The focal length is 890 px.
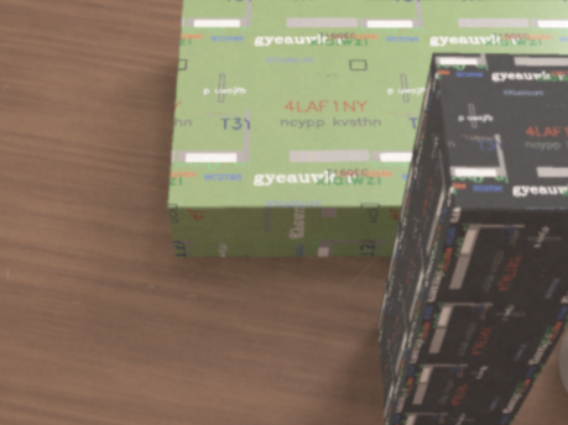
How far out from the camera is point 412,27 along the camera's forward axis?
0.622 metres

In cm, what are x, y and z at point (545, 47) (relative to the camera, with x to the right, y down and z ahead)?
(17.9, -11.3, 61.3)

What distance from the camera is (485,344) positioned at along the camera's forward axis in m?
0.401

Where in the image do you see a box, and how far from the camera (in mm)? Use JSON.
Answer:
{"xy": [493, 241], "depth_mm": 334}

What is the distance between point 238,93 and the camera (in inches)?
22.99

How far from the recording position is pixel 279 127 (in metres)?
0.567

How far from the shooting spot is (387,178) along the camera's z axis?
1.785 feet

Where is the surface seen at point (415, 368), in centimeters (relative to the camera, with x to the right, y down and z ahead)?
(6.2, 7.4, 42.1)

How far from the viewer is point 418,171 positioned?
1.300ft

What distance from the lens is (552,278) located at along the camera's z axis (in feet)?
1.165

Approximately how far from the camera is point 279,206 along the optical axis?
0.531m
